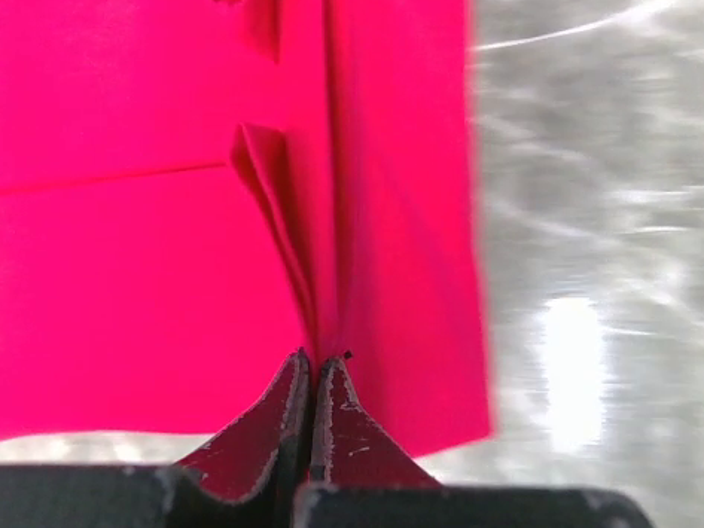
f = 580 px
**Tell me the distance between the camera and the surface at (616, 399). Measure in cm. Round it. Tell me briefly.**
24 cm.

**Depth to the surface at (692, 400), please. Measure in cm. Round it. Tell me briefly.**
Close to 23 cm.

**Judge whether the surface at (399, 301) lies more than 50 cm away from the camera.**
no

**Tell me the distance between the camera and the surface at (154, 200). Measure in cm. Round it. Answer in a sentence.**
I'd say 25 cm.

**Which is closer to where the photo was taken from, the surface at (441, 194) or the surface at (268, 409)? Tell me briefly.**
The surface at (268, 409), I think.

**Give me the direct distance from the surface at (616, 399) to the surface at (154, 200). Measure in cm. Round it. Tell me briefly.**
Looks like 21 cm.

